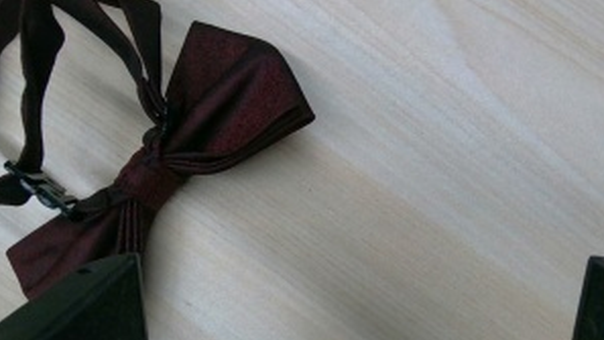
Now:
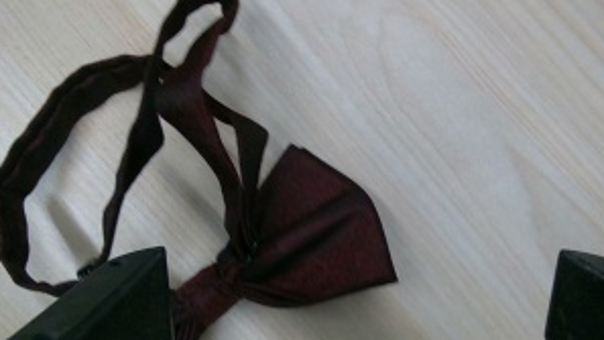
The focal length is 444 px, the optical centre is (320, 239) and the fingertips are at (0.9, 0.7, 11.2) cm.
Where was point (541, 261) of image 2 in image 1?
[475, 80]
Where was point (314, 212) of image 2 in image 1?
[223, 76]
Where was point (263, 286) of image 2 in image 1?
[189, 153]
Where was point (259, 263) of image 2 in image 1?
[181, 133]
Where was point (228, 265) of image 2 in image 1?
[151, 140]
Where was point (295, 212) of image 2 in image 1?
[207, 82]
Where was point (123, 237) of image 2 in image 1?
[64, 152]
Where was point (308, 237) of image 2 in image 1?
[221, 98]
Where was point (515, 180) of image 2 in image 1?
[429, 4]
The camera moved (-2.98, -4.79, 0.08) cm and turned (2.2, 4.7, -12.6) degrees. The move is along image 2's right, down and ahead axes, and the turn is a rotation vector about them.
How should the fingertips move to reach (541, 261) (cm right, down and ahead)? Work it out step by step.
Same point in image 1: (475, 80)
Lens distortion: small
With the camera's turn undone = (475, 80) rotated by (-2.2, -4.7, 12.6) degrees = (462, 135)
Shift in y = 135 − 261 = -126 px
Pixels from centre = 135 − 239 = -104 px
Depth = (focal length × move down − pixels from centre × move ahead) / shift = (444 × (-4.79) − (-104) × 0.08) / (-126) = (-2126.76 − (-8.32)) / (-126) = -2118.44 / (-126) = 16.8 cm
Right of the camera = (x − centre x) × depth / focal length = (541 − 320) × 16.8 / 444 = 8.4 cm
Down from the camera = (y − centre y) × depth / focal length = (261 − 239) × 16.8 / 444 = 0.8 cm
Offset = (right, down, depth) − fingertips = (8.4, 0.8, 16.8) − (0.9, 0.7, 11.2) = (7.5, 0.1, 5.6) cm
Between the fingers? no
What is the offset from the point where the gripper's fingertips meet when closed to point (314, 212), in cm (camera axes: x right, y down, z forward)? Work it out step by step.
Same point in image 1: (223, 76)
Lens distortion: small
With the camera's turn undone = (223, 76) rotated by (-2.2, -4.7, 12.6) degrees = (223, 71)
Shift in y = 71 − 212 = -141 px
Pixels from centre = 71 − 239 = -168 px
Depth = (focal length × move down − pixels from centre × move ahead) / shift = (444 × (-4.79) − (-168) × 0.08) / (-141) = (-2126.76 − (-13.44)) / (-141) = -2113.32 / (-141) = 15.0 cm
Right of the camera = (x − centre x) × depth / focal length = (314 − 320) × 15.0 / 444 = -0.2 cm
Down from the camera = (y − centre y) × depth / focal length = (212 − 239) × 15.0 / 444 = -0.9 cm
Offset = (right, down, depth) − fingertips = (-0.2, -0.9, 15.0) − (0.9, 0.7, 11.2) = (-1.1, -1.6, 3.8) cm
Between the fingers? no
